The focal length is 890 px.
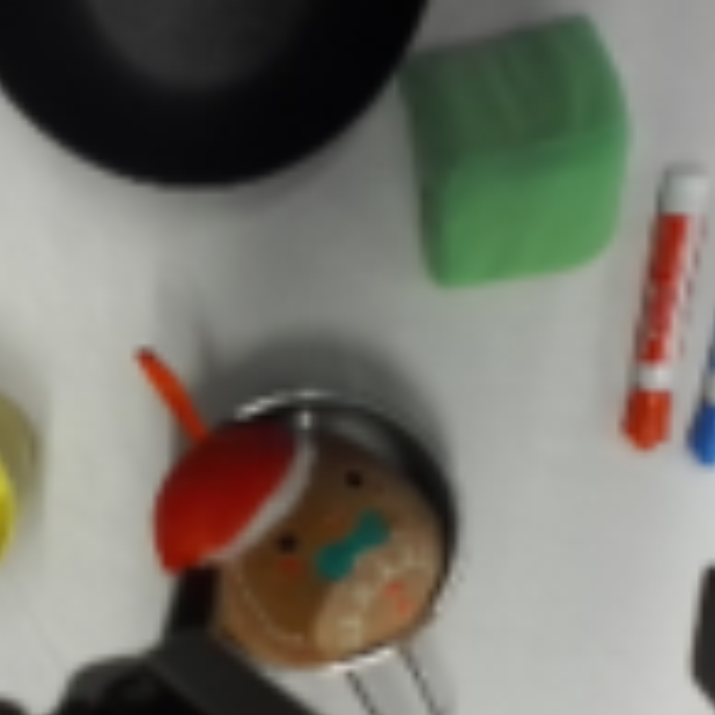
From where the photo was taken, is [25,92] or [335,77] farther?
[335,77]

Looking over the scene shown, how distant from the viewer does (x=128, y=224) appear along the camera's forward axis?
1.318ft

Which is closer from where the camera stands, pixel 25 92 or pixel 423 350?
pixel 25 92

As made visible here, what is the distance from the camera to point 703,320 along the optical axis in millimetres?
438

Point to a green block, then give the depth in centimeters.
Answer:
(519, 151), 36.8 centimeters

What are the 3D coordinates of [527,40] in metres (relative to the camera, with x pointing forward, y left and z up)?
(0.394, -0.068, 0.129)

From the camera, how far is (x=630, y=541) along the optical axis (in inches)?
17.98

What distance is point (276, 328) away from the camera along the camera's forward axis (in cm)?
41.7

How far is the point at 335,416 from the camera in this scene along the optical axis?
1.309ft

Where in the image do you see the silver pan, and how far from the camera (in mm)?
(423, 453), 382 mm

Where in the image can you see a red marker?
(659,313)

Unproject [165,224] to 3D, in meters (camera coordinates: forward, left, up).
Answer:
(0.404, 0.086, 0.059)

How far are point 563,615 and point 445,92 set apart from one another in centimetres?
26.4

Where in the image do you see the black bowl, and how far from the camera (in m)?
(195, 84), 0.390 m

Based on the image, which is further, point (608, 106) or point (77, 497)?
point (77, 497)

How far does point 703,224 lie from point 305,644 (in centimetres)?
25.9

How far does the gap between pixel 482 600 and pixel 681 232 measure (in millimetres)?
199

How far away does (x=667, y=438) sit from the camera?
0.444 m

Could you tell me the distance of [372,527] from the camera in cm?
36.9

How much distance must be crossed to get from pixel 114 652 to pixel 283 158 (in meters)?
0.263

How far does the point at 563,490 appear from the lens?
1.469 ft

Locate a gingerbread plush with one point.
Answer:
(350, 578)
